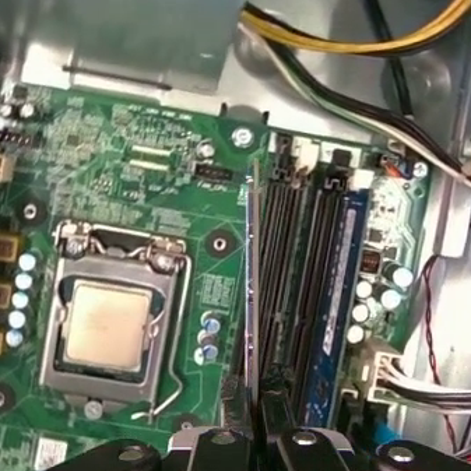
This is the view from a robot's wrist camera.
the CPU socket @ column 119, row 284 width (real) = 0.049 metres.
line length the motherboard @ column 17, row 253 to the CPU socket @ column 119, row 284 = 0.040 metres.
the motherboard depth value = 0.210 metres.
